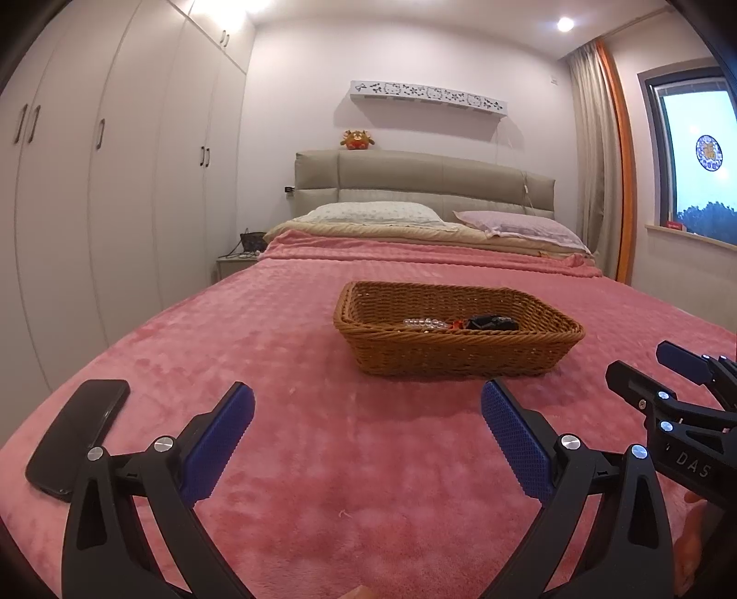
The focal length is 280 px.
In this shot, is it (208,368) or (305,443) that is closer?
(305,443)

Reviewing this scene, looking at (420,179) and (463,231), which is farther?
(420,179)

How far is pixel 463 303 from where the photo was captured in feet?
1.350

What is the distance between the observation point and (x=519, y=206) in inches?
67.55

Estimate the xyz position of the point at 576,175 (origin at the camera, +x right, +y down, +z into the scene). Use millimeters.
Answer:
(1813, -1124, 1782)

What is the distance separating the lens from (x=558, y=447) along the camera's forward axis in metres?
0.060

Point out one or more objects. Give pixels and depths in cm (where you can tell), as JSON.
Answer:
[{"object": "flat black phone", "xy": [76, 436]}, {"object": "bed", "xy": [322, 414], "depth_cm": 22.3}]

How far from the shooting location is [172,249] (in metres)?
1.181

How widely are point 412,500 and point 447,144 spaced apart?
7.001 feet

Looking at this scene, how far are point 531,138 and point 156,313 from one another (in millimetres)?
2778

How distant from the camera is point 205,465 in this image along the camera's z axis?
65 mm

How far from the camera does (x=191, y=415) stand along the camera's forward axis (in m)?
0.197

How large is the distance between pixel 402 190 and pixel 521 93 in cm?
146.8

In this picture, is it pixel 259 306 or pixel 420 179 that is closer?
pixel 259 306

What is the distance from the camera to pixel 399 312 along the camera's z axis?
41.0cm

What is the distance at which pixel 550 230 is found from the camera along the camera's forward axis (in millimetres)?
1268

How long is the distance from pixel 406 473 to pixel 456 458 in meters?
0.040

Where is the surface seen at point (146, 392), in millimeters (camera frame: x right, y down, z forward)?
(-225, 89, 211)
